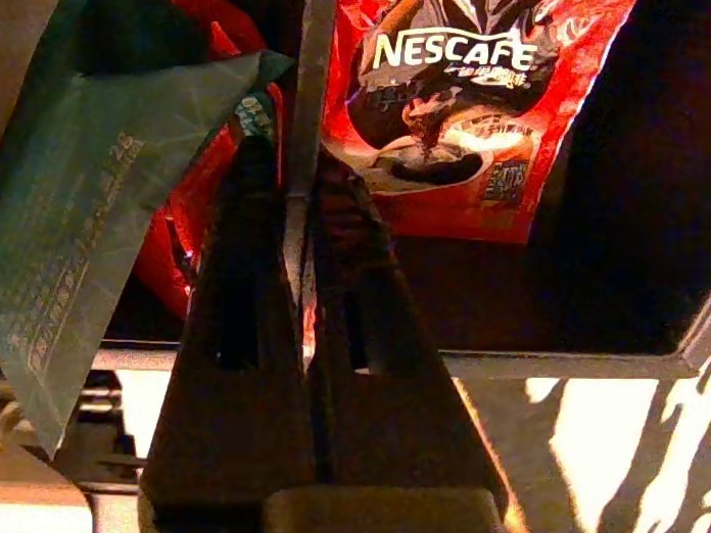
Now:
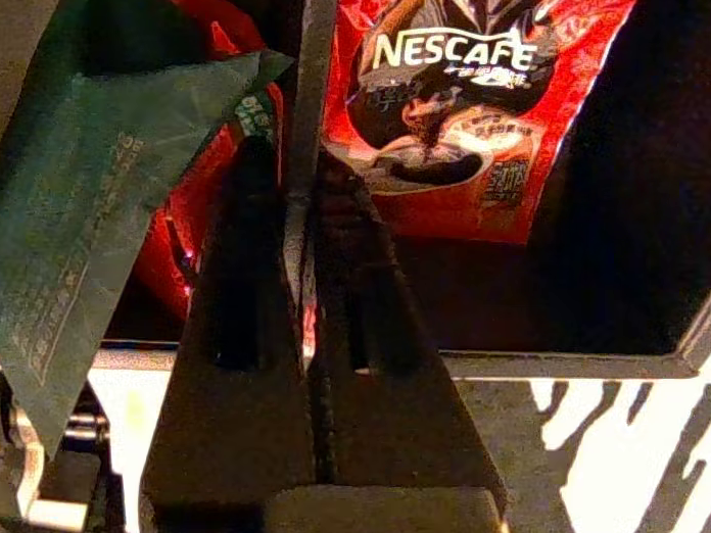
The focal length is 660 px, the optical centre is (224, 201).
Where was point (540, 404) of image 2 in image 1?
hidden
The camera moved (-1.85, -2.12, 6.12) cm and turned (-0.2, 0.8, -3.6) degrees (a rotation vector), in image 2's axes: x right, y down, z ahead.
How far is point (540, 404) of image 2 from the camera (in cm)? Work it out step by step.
Same point in image 1: hidden, so can't triangulate
Estimated depth ≈ 78.2 cm
